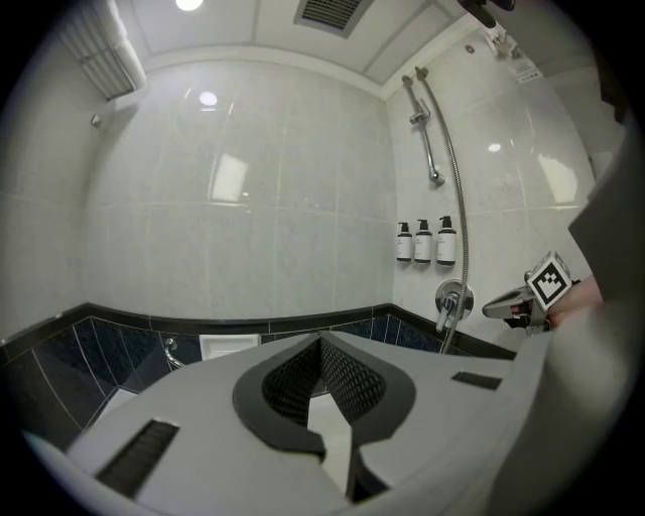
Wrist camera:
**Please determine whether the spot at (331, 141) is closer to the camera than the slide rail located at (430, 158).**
no

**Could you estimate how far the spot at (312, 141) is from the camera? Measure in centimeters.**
53.4

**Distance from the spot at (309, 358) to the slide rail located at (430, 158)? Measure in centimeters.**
71.7

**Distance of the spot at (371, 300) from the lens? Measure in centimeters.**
67.7

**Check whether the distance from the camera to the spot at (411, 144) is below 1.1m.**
yes

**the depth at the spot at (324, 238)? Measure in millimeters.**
574

